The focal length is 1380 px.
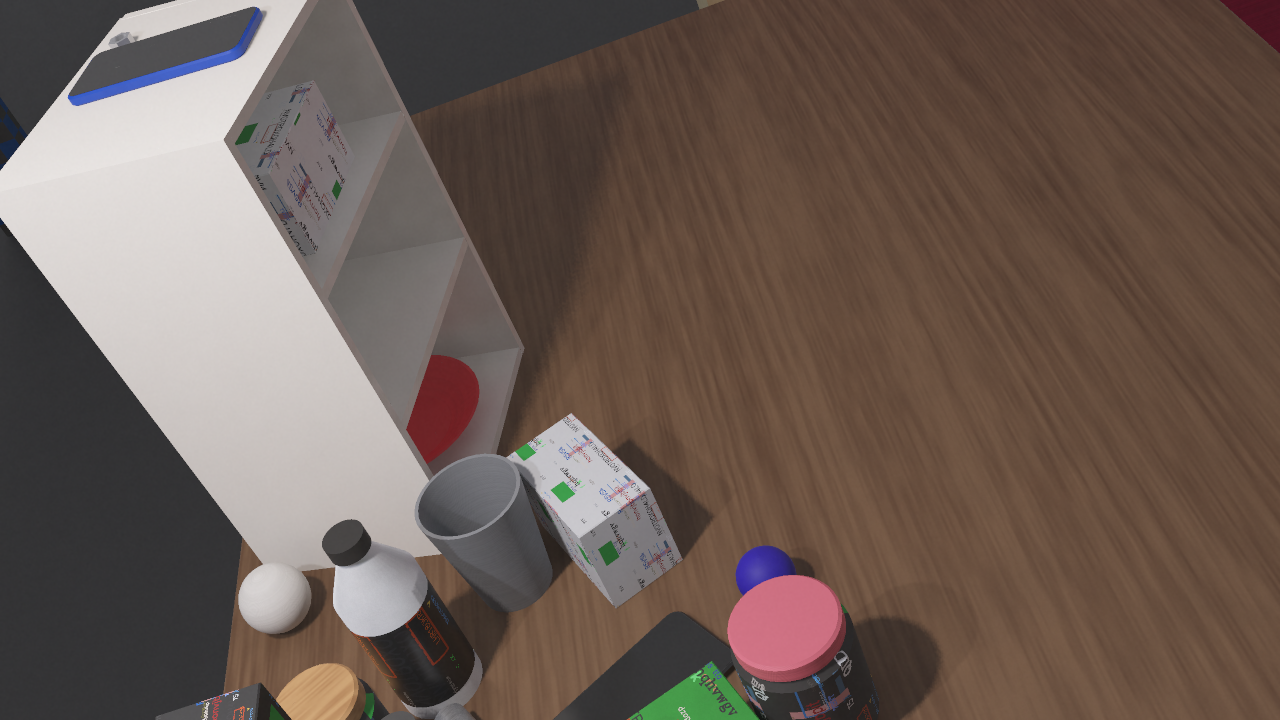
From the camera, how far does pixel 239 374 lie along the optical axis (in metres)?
1.013

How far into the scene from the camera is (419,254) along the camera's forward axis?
1209 millimetres

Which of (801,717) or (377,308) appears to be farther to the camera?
(377,308)

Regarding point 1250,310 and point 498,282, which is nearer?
point 1250,310

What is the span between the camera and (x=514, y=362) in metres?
1.274

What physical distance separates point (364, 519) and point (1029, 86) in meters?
0.761

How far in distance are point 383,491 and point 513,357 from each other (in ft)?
0.779

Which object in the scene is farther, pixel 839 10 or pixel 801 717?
pixel 839 10

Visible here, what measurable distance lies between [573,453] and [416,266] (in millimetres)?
258

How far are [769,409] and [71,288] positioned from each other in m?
0.538

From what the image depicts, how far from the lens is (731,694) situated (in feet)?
2.823

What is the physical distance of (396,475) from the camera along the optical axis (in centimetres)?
106.9

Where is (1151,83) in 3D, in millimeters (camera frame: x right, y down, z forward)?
(479, -259, 1296)

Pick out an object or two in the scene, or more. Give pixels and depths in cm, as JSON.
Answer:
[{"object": "cup", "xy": [493, 550], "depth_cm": 100.2}, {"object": "ball", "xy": [274, 598], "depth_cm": 108.4}]

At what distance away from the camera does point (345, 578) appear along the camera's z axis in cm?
92.8

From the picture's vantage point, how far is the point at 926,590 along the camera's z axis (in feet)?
3.121

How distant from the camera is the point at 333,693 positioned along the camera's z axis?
87.8 cm

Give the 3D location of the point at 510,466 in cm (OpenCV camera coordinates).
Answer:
(-9.6, 7.9, 102.6)
